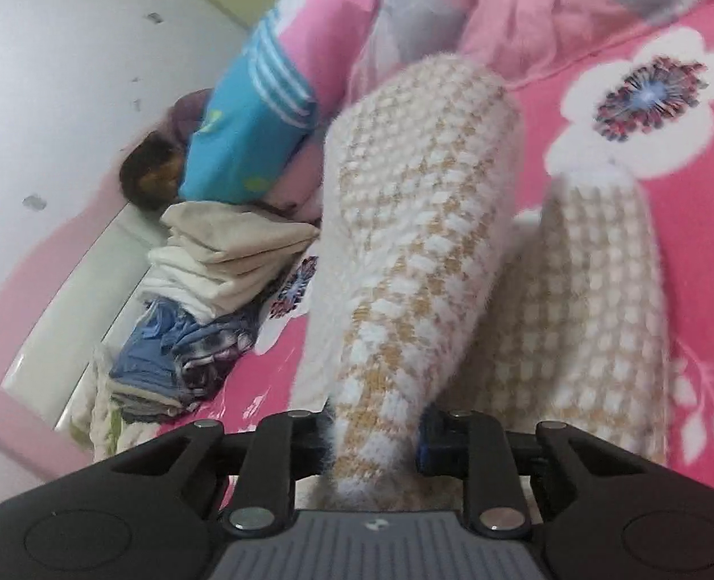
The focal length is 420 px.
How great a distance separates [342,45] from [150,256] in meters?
0.556

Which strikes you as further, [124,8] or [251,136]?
[124,8]

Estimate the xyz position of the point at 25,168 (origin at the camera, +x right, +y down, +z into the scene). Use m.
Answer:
(-1.160, -0.422, 1.101)

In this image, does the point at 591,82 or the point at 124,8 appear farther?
the point at 124,8

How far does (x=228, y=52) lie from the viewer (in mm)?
1943

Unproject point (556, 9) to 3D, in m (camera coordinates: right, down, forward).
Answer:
(0.256, -0.369, 0.422)

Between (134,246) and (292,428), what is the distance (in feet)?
4.432

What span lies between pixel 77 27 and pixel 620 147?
7.063ft

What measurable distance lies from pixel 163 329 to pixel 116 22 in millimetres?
1712

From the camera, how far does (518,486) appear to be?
2.45 inches

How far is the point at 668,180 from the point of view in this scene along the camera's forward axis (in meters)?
0.239

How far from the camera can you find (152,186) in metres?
1.148

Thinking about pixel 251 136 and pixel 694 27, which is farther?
pixel 251 136

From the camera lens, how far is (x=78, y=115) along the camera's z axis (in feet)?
4.230

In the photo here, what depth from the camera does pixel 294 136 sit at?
28.51 inches

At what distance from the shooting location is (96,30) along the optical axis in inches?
56.21

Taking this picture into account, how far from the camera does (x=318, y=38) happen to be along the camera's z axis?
62.9 centimetres
